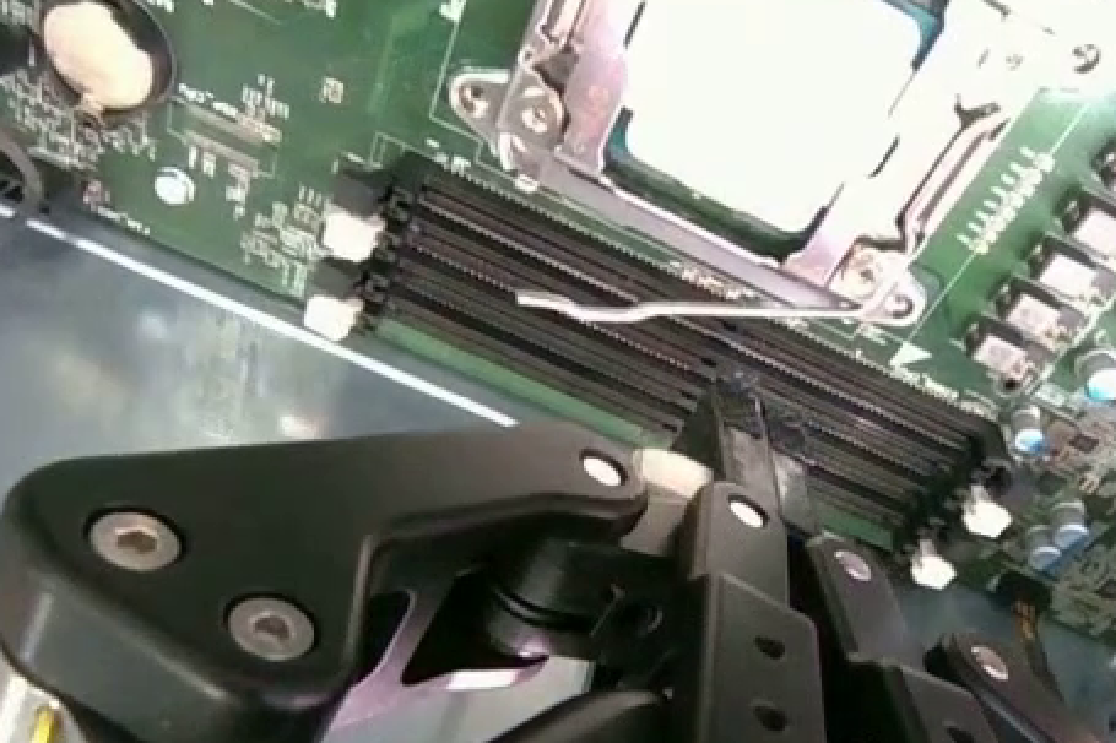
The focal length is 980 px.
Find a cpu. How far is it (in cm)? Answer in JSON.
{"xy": [776, 72], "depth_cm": 16.6}
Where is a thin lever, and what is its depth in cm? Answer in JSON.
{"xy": [729, 310], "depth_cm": 20.4}
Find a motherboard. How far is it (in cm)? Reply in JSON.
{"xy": [177, 72], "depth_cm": 18.5}
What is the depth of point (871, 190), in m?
0.18
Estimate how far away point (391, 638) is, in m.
0.10
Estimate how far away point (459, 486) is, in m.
0.10
